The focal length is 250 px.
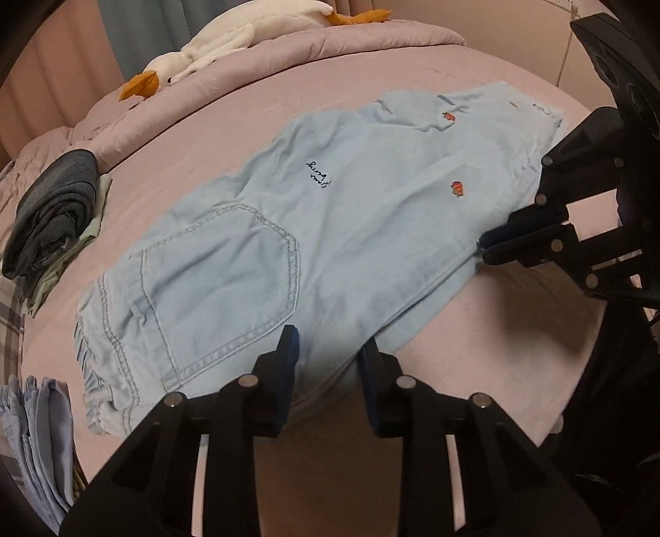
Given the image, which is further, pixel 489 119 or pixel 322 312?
pixel 489 119

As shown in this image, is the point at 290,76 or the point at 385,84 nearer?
the point at 385,84

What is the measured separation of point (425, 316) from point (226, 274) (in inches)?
4.50

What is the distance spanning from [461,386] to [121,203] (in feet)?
1.376

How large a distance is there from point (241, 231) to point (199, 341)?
7.1cm

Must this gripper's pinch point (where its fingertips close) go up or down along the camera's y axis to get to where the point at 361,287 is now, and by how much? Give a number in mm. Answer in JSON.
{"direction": "up", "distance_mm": 26}

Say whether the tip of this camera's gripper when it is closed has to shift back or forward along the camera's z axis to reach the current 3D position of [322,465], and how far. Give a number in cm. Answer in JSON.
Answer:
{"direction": "back", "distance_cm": 3.5}

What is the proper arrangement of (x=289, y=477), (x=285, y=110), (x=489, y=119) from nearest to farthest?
(x=289, y=477)
(x=489, y=119)
(x=285, y=110)

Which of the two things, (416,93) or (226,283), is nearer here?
(226,283)

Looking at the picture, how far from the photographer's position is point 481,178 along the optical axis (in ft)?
0.533

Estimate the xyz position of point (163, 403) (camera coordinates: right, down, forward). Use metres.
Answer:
(-0.054, 0.043, 0.060)

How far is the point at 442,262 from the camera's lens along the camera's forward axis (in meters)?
0.129

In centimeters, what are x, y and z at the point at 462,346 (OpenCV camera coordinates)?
(7.0, 4.1, 11.6)

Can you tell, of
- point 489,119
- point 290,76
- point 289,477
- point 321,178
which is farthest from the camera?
point 290,76

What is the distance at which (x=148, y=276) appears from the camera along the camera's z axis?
0.422 ft

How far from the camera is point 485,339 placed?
11.5 cm

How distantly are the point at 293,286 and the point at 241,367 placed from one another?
5.3 centimetres

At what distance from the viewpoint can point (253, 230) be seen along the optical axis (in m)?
0.152

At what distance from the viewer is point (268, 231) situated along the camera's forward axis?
0.505 ft

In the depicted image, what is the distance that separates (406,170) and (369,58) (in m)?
0.487

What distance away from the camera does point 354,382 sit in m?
0.112

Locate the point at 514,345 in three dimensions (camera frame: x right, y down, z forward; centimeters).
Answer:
(10.3, 4.2, 10.9)

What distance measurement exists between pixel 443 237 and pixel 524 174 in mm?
129

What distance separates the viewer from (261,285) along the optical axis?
0.453 feet

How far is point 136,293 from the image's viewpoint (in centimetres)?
12.4

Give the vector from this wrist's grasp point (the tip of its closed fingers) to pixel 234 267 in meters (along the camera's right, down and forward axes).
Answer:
(-0.055, -0.036, 0.010)

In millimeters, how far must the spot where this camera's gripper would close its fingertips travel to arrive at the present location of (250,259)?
63
